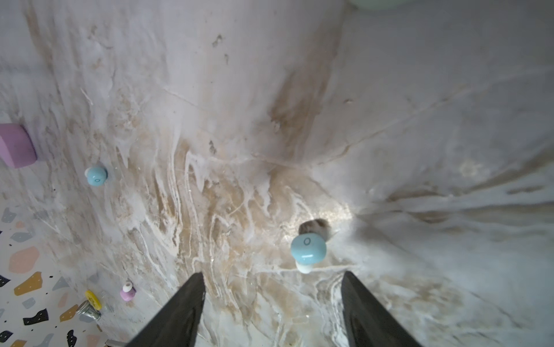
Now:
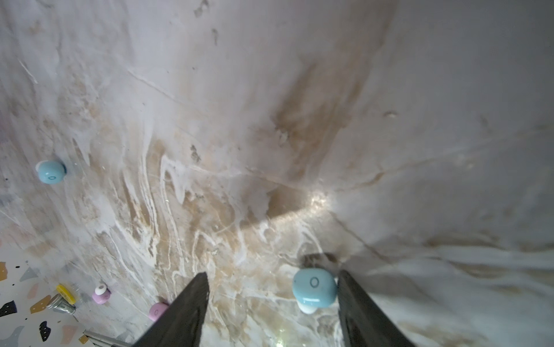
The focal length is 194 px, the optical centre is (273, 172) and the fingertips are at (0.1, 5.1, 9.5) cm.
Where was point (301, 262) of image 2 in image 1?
[298, 231]
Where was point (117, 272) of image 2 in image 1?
[143, 268]
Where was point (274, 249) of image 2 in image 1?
[276, 222]
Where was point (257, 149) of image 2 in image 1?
[259, 138]
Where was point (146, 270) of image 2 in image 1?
[169, 261]
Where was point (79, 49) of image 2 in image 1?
[128, 75]
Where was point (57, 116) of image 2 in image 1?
[105, 129]
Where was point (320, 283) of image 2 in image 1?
[311, 241]
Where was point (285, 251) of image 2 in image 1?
[284, 223]
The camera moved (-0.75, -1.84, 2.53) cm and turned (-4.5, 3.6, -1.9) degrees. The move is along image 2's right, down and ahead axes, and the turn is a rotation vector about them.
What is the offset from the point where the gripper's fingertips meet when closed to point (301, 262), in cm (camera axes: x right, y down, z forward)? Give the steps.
Match in image 1: (298, 231)
Lens distortion: small
With the camera's turn undone = (298, 231) rotated by (4.5, -3.6, 1.9) degrees = (284, 215)
Disparity in y = 215 − 262 = -47 px
Pixels from centre = 215 − 172 = 43 px
Depth = (focal length × move down − pixels from centre × move ahead) / disparity = (194 × (-1.84) − 43 × 2.53) / (-47) = (-356.96 − 108.79) / (-47) = -465.75 / (-47) = 9.9 cm
Right of the camera ≈ 1.5 cm
Down from the camera ≈ 4.3 cm
From the fingertips = (right, down, depth) − fingertips = (1.5, 4.3, 9.9) − (0.1, 5.1, 9.5) = (1.4, -0.8, 0.4) cm
Would the fingertips close on that exact spot? maybe
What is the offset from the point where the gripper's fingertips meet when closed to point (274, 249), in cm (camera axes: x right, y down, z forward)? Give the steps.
Match in image 1: (276, 222)
Lens distortion: small
With the camera's turn undone = (276, 222) rotated by (4.5, -3.6, 1.9) degrees = (262, 206)
Disparity in y = 206 − 249 = -43 px
Pixels from centre = 206 − 172 = 34 px
Depth = (focal length × move down − pixels from centre × move ahead) / disparity = (194 × (-1.84) − 34 × 2.53) / (-43) = (-356.96 − 86.02) / (-43) = -442.98 / (-43) = 10.3 cm
Right of the camera ≈ 0.1 cm
Down from the camera ≈ 3.8 cm
From the fingertips = (right, down, depth) − fingertips = (0.1, 3.8, 10.3) − (0.1, 5.1, 9.5) = (0.0, -1.3, 0.8) cm
Would the fingertips close on that exact spot? maybe
